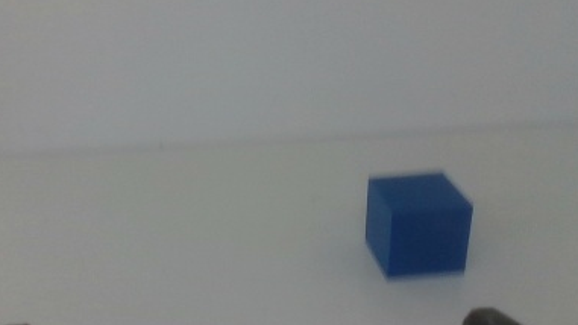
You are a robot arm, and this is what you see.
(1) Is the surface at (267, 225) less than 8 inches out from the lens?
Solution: no
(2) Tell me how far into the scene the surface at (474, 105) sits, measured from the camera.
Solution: 26.0 inches
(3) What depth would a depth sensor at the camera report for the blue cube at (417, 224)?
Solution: 16.9 inches
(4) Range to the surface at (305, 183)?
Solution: 22.4 inches
